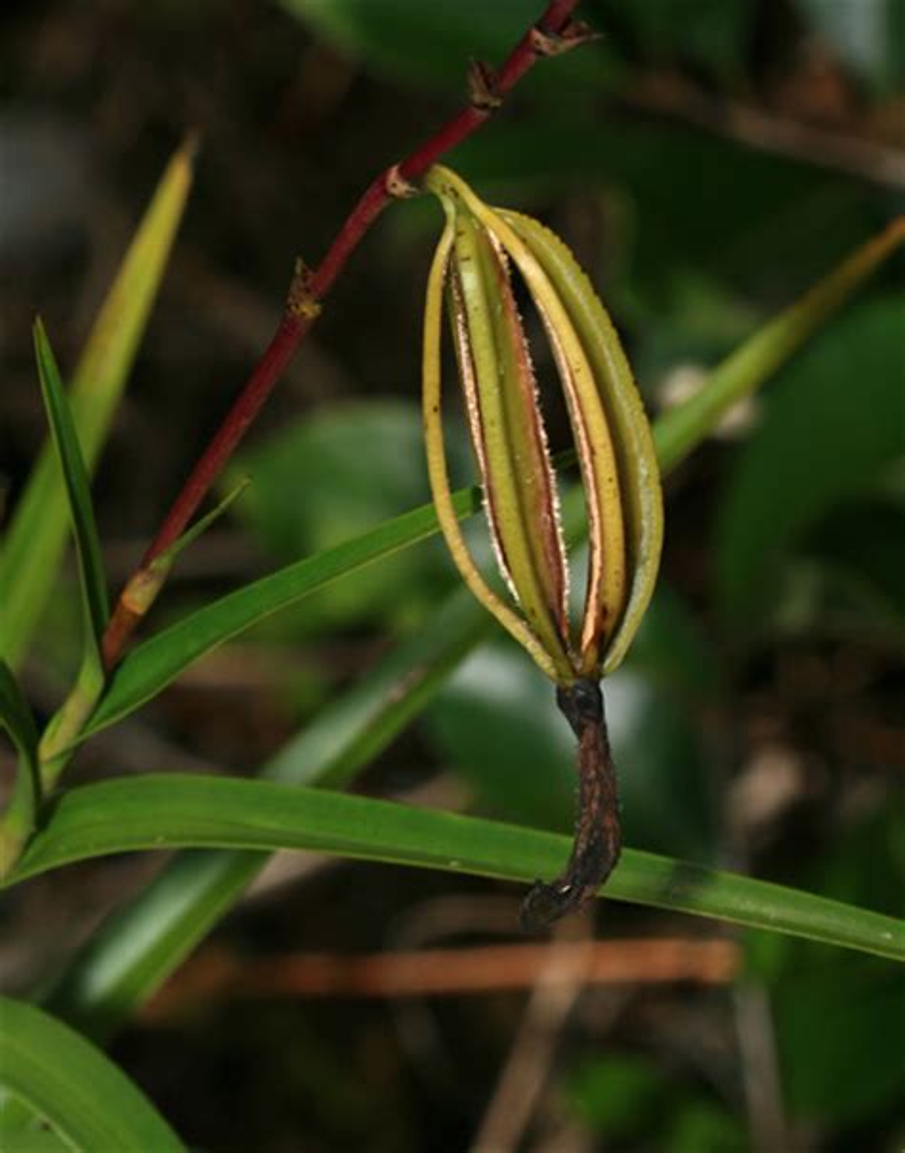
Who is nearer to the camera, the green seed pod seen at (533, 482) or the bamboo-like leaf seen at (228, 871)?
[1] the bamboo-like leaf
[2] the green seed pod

[2] the green seed pod

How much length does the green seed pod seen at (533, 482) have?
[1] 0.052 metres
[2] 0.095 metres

[1] 0.052 metres

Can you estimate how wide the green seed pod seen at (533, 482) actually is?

0.016 metres.

